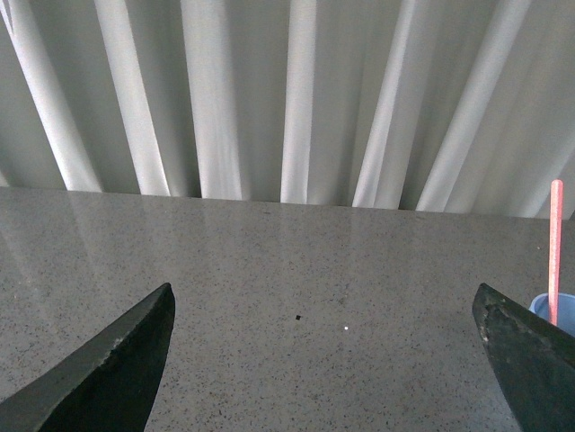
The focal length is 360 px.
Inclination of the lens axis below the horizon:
31 degrees
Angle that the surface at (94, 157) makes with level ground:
88 degrees
